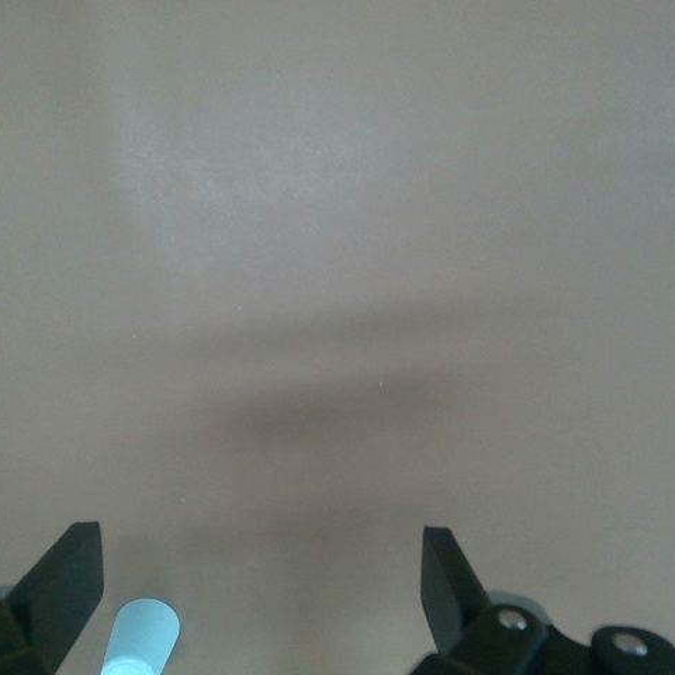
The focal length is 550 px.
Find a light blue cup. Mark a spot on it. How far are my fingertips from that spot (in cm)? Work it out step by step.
Where the fingertips would meet: pixel (267, 537), depth ≈ 16.4 cm
Light blue cup: pixel (148, 626), depth ≈ 59.9 cm
Forward = object depth - fingertip depth = 59.9 - 16.4 = 43.5 cm
Right of the fingertips ≈ -16.1 cm
Down from the fingertips ≈ 25.8 cm
Total distance = sqrt(forward^2 + right^2 + down^2) = sqrt(43.5^2 + (-16.1)^2 + 25.8^2) = 53.1 cm
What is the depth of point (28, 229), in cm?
55.1
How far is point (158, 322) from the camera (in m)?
0.57
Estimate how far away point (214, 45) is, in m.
0.52
